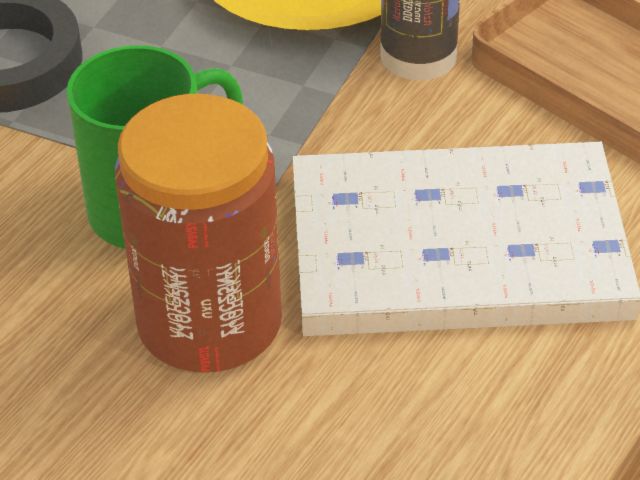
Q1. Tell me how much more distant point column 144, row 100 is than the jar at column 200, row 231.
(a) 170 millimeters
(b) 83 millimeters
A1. (a)

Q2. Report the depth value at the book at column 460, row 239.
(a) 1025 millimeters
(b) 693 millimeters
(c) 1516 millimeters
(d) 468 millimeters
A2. (a)

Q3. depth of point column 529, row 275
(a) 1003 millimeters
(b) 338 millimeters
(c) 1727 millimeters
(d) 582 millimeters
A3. (a)

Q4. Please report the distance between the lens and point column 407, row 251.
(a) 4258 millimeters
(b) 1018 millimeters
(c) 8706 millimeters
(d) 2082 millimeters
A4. (b)

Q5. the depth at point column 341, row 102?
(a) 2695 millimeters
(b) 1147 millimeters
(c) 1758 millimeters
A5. (b)

